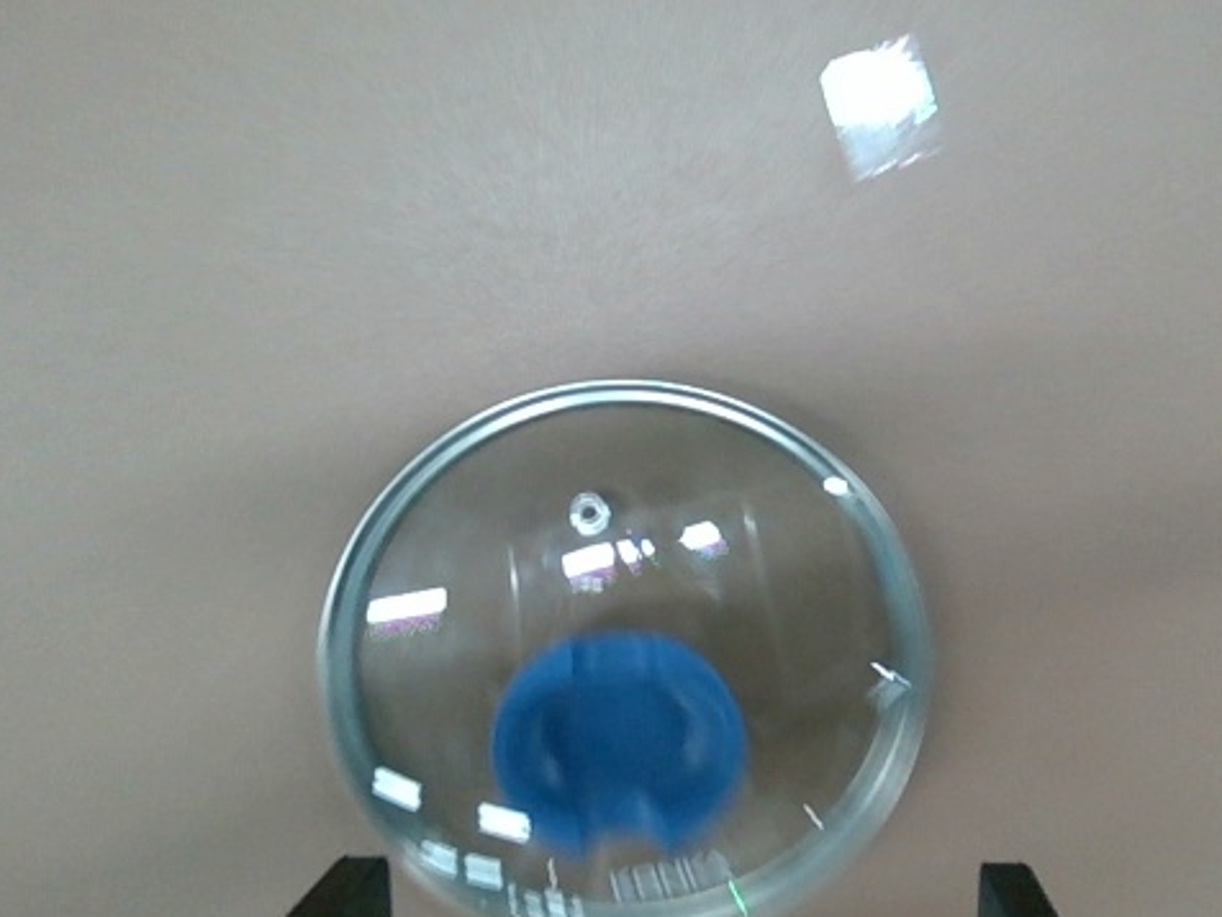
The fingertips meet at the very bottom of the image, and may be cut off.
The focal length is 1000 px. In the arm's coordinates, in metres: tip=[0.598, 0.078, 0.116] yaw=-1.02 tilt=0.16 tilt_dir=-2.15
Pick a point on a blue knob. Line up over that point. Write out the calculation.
Blue knob: at (617, 738)
Where the gripper would land: (687, 699)
Offset right in the image ≈ -0.017 m
Offset up in the image ≈ -0.008 m
Image right, in the arm's axes = (cos(yaw), sin(yaw)) = (cos(-1.02), sin(-1.02)) = (0.523, -0.852)
Image up, in the arm's axes = (-sin(yaw), cos(yaw)) = (0.852, 0.523)
Move = offset right × image right + offset up × image up = -0.017 × (0.523, -0.852) + (-0.008) × (0.852, 0.523) = (-0.016, 0.010) m
New position = tip + move = (0.598, 0.078) + (-0.016, 0.010) = (0.582, 0.088) m
Length of the move = √((-0.016)² + 0.010²) = 0.019 m
Lined up before the move (within 0.02 m)? 0.019 < 0.02, so yes
